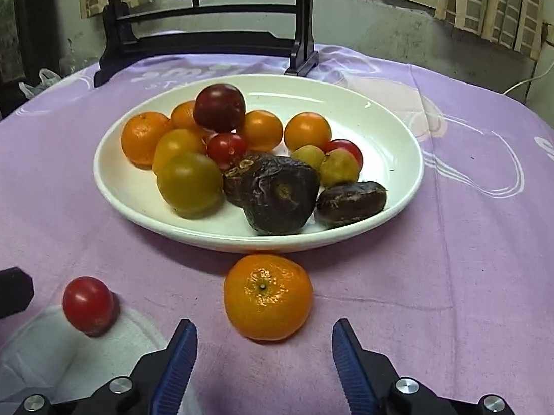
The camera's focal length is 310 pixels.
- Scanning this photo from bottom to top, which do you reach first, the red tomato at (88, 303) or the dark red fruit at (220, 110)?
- The red tomato.
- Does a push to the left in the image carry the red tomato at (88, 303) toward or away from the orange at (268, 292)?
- Away from.
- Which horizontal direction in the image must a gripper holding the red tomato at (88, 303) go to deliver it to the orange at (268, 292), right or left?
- Right.
